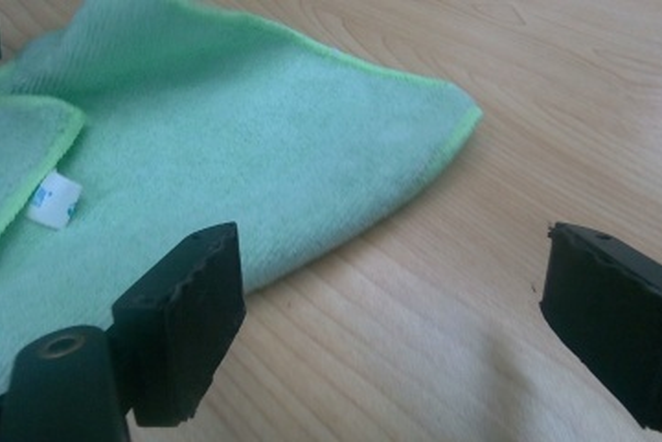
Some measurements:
Question: Which horizontal direction in the frame leads the cloth near (225, 139) to the small white tag?
[A] right
[B] left
Answer: [B] left

Question: Is the small white tag wider than what fits between fingers that open to 4 cm?
[A] Yes
[B] No
Answer: [B] No

